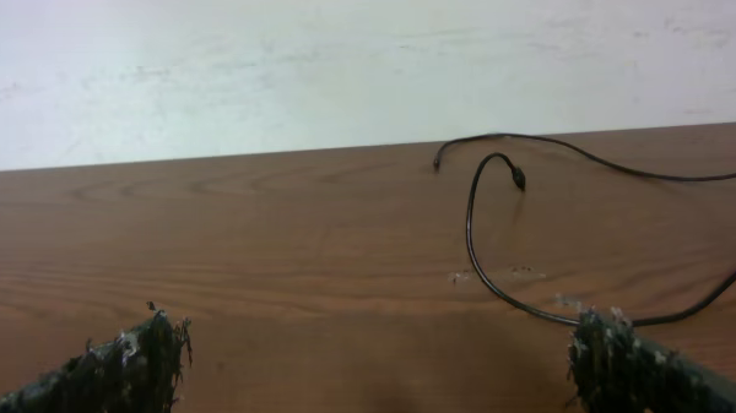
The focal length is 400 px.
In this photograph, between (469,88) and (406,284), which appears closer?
(406,284)

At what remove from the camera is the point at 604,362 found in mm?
82

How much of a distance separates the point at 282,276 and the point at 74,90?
0.519 metres

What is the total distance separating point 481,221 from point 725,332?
208mm

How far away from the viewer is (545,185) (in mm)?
470

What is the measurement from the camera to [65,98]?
631mm

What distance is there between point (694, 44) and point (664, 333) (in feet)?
1.427

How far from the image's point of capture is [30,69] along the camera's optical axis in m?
0.611

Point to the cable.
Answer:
[469,227]

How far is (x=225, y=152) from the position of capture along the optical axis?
2.141 ft

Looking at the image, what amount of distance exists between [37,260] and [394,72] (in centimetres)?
49.9

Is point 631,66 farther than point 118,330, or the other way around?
point 631,66

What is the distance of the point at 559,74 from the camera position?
54.5 cm

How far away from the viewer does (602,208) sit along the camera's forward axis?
1.376 ft

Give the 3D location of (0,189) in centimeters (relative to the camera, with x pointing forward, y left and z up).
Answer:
(63.5, 59.6, 2.8)

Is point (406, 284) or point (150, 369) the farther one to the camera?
point (406, 284)

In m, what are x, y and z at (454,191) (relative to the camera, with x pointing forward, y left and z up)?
(0.482, -0.104, 0.018)

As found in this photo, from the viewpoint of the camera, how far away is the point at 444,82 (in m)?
0.564
